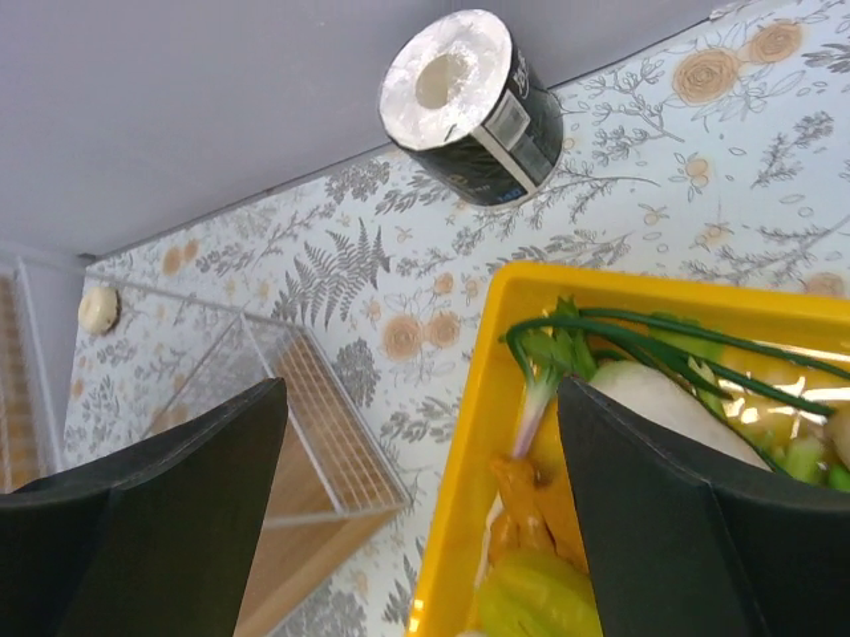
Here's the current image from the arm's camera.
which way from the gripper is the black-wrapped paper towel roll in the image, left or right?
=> Right
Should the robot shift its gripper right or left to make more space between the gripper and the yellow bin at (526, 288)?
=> Left
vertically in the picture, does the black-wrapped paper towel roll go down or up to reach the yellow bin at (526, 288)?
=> Down
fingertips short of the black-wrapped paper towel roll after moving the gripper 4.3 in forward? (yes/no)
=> Yes
